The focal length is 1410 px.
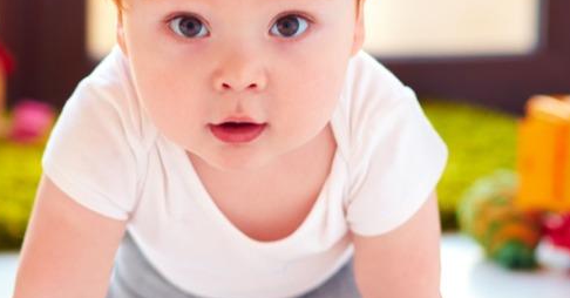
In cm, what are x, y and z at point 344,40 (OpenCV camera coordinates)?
(4, -7, 88)

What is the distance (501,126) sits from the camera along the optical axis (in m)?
2.31

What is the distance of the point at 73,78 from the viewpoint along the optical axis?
236 centimetres

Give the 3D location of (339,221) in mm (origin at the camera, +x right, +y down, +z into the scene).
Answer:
(38, 50, 994)

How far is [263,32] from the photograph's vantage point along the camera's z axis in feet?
2.78

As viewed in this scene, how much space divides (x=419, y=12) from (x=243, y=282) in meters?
2.02

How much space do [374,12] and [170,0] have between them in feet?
6.75

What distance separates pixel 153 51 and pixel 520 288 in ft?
2.45

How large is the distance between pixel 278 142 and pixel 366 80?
5.3 inches

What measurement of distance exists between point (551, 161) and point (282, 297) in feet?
1.76

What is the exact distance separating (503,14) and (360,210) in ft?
6.41

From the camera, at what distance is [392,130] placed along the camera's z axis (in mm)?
974

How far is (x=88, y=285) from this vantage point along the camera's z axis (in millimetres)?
914

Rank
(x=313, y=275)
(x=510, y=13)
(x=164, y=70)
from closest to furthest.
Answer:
(x=164, y=70) < (x=313, y=275) < (x=510, y=13)

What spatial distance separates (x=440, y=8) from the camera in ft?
9.80

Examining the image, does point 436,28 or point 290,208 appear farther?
point 436,28

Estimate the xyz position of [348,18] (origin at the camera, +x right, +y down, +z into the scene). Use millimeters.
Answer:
(40, -81, 880)

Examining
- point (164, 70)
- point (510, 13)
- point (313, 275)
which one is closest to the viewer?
point (164, 70)

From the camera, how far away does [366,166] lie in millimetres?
970

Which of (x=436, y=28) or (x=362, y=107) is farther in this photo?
(x=436, y=28)

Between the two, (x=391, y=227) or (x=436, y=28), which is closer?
(x=391, y=227)

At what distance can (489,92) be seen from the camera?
260 centimetres

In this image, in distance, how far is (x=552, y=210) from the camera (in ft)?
5.16
